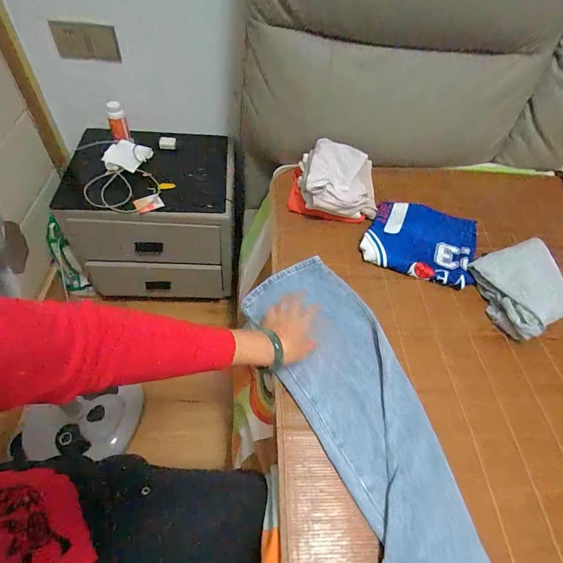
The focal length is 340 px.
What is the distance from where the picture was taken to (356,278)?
72.2 centimetres

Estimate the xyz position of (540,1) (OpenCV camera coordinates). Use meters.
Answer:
(0.573, -0.619, 0.757)

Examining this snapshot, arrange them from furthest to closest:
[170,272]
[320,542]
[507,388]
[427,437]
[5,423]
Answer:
[170,272]
[5,423]
[507,388]
[427,437]
[320,542]

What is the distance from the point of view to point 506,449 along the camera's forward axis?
1.751 ft

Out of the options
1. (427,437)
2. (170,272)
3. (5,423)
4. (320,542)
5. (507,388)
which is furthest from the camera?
(170,272)

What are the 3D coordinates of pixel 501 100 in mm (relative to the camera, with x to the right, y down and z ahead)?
(599, -493, 934)

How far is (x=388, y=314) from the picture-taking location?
671mm

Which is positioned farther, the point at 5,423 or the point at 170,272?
the point at 170,272

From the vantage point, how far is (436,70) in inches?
34.52

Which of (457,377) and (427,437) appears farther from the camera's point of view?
(457,377)

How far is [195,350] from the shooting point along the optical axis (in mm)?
414

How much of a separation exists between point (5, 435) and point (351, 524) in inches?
34.58

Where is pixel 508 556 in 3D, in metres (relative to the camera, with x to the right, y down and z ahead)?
(0.305, 0.369, 0.459)

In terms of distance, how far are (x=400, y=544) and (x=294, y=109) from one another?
1071 millimetres

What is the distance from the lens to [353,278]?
0.722 meters

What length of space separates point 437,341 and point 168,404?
31.96 inches

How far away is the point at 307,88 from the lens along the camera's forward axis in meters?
0.947

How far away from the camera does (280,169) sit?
3.136 feet

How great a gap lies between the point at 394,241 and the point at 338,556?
56.9 centimetres

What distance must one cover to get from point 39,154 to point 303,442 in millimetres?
1350

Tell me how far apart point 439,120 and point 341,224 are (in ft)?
1.644

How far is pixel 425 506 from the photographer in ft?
1.510

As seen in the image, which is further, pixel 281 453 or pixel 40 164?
pixel 40 164
